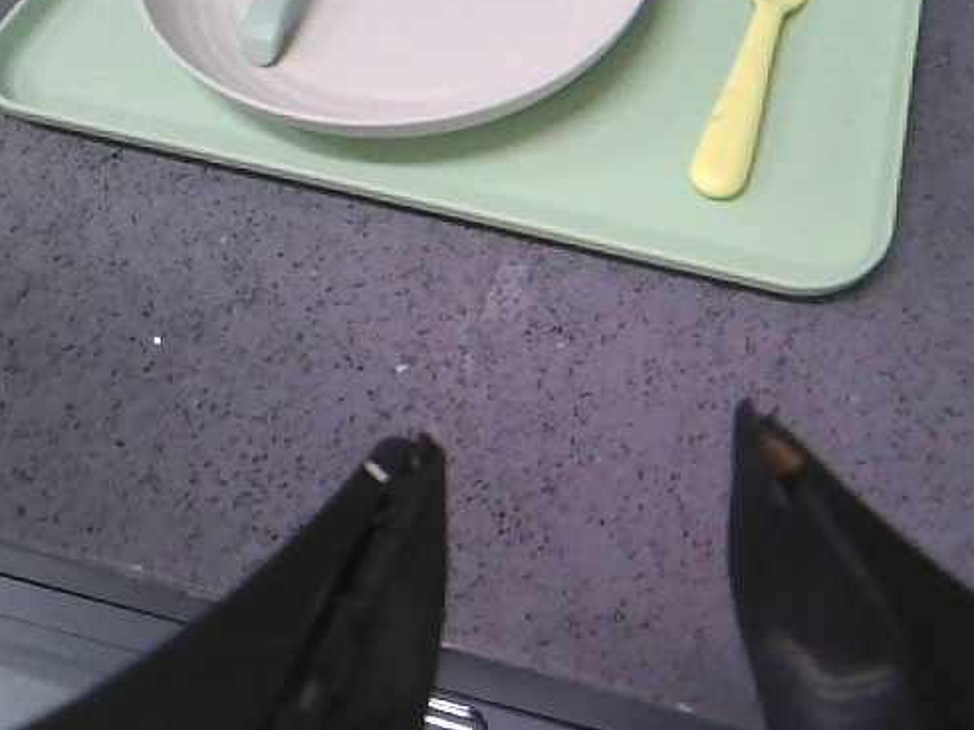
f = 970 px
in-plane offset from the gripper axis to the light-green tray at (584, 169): right by 0.1 in, then down by 1.6 in
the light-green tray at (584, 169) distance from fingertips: 10.7 in
